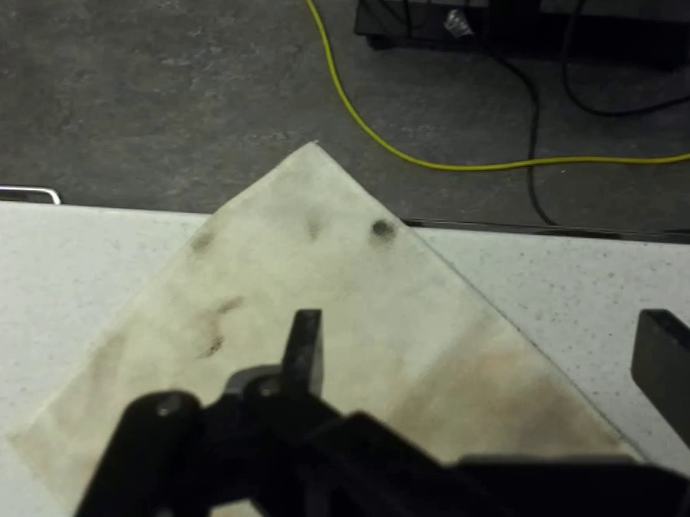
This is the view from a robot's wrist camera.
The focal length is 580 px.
In this picture, how far from the camera is the cloth at (322, 276)? No need to be exact.
Answer:
Approximately 330 mm
How far off is the surface at (0, 162) from whoever took this picture? No need to be exact.
Answer:
Approximately 1371 mm
How far apart, point to point, are the surface at (52, 135) and the cloth at (322, 276)? No need to be exact.
Answer:
Approximately 1238 mm
Along the viewing direction, how far away is the surface at (205, 49)? No need to be exact.
Answer:
Approximately 1253 mm
